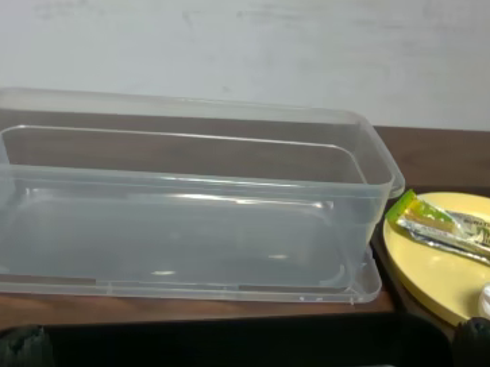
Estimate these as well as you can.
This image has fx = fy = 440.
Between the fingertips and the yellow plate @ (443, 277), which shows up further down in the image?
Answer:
the fingertips
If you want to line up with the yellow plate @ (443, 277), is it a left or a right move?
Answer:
right
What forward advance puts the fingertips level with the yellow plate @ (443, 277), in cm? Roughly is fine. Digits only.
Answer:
22
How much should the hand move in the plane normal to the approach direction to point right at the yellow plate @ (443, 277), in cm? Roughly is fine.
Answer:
16 to the right / 15 down
